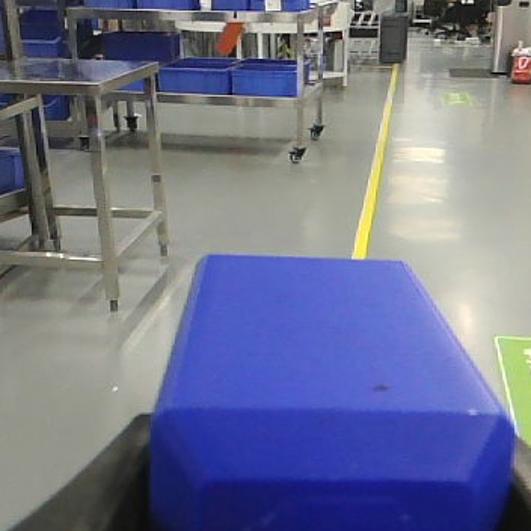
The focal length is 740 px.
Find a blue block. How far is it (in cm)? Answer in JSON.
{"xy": [331, 400], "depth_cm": 9.3}
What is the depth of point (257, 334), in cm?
11.0
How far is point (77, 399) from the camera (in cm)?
205.0
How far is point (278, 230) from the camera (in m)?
3.405
